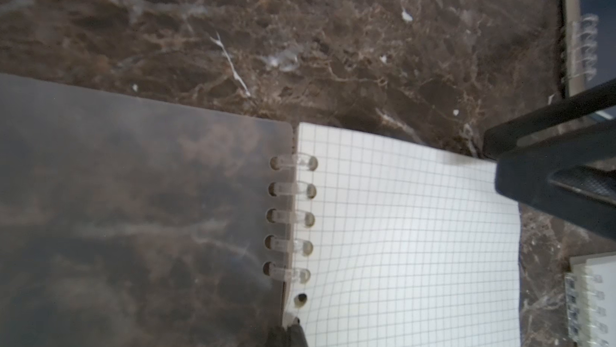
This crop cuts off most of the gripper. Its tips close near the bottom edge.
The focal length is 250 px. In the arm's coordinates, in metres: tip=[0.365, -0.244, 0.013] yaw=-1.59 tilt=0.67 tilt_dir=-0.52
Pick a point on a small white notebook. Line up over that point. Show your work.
Small white notebook: pixel (407, 315)
Spot straight below the gripper: (279, 334)
Gap right in the image ≈ 0.062 m
Gap up in the image ≈ 0.001 m
Image right, in the arm's axes = (cos(yaw), sin(yaw)) = (cos(-1.59), sin(-1.59)) = (-0.019, -1.000)
Image up, in the arm's axes = (-sin(yaw), cos(yaw)) = (1.000, -0.019)
Move = gap right × image right + gap up × image up = 0.062 × (-0.019, -1.000) + 0.001 × (1.000, -0.019) = (0.000, -0.062) m
Target = tip + move = (0.365, -0.244) + (0.000, -0.062) = (0.365, -0.306) m
Length of the move = √(0.000² + (-0.062)²) = 0.062 m
Lined up before the move (within 0.02 m)? 0.062 ≥ 0.02, so no
